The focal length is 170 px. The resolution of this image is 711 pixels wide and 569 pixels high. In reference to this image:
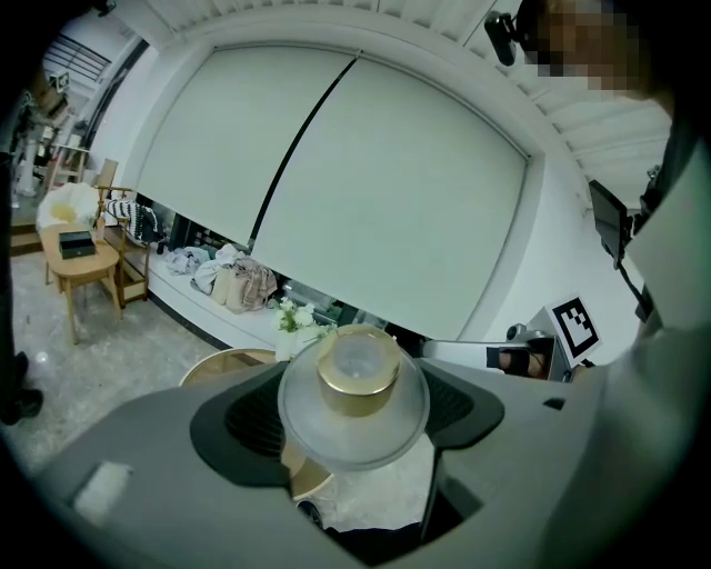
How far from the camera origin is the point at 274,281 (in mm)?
1109

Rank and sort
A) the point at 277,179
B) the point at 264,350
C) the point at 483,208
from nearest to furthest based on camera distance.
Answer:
the point at 264,350
the point at 277,179
the point at 483,208

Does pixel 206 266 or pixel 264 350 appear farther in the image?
pixel 206 266

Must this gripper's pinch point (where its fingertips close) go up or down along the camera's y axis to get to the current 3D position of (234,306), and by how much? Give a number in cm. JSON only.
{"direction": "down", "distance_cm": 10.3}

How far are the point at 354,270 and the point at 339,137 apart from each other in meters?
0.927

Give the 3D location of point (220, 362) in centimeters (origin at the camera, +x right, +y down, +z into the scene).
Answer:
(-58.1, 35.4, 56.6)

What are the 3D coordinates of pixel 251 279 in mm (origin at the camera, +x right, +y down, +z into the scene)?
(-637, -8, 936)

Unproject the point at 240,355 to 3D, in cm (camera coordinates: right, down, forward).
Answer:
(-52.5, 34.0, 64.4)

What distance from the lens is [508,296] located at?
3.254ft

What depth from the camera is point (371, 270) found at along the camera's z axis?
113.0 centimetres

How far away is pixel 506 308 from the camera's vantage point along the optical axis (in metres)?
1.009

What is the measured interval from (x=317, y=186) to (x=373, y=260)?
24.41 inches

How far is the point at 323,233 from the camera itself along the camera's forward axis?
3.495 ft

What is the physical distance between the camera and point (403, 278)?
1.151 metres

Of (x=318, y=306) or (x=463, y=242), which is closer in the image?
(x=463, y=242)

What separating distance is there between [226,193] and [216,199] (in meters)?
0.099

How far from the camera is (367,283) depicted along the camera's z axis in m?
1.149

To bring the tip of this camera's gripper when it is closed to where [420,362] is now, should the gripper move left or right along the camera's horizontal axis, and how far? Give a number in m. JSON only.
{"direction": "right", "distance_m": 0.033}

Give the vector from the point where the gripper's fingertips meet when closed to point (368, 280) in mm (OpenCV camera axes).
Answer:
(79, -55, 1034)

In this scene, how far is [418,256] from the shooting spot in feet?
3.679

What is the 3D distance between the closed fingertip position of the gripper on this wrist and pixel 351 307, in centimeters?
113.8

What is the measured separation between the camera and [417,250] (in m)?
1.113

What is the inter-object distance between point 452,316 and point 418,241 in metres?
0.675

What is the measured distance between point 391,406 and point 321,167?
123.2 cm

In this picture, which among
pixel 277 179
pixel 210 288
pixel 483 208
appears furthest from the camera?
pixel 483 208

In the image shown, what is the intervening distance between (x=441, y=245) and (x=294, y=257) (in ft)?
3.371
